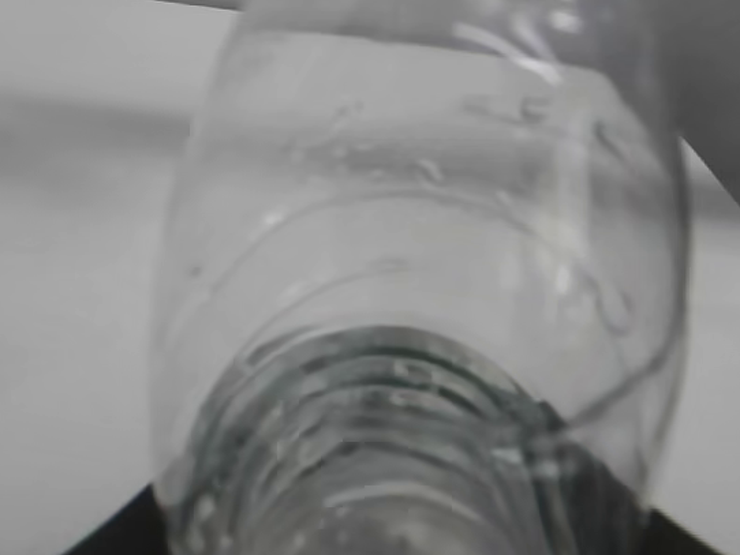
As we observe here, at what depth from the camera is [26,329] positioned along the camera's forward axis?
223mm

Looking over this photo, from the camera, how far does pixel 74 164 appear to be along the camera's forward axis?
30.7 centimetres

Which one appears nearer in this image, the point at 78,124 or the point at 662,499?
the point at 662,499

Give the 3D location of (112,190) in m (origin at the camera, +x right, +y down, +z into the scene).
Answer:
(-0.113, -0.039, 0.296)

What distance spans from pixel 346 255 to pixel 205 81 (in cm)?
19.8

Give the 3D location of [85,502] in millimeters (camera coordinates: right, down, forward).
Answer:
(-74, 59, 177)

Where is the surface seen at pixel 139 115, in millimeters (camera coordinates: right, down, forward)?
(-121, -86, 354)

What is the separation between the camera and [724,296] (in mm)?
275

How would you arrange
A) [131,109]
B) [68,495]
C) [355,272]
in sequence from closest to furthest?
[68,495] → [355,272] → [131,109]

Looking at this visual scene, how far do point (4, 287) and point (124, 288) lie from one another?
0.130 ft

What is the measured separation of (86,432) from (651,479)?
0.536ft

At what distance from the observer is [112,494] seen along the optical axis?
18.0cm

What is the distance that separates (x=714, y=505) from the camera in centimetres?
19.3

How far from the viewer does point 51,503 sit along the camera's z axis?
17.6cm

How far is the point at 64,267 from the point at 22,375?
55 mm

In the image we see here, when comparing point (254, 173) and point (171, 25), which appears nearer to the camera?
point (254, 173)

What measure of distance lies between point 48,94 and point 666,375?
1.071 feet

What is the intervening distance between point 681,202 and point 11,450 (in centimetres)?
29.0

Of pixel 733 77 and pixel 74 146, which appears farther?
pixel 733 77

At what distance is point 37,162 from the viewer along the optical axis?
0.304 metres

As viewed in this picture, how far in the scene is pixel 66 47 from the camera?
40.9 cm

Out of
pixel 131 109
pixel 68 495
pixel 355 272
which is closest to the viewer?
pixel 68 495

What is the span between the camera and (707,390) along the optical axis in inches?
9.07
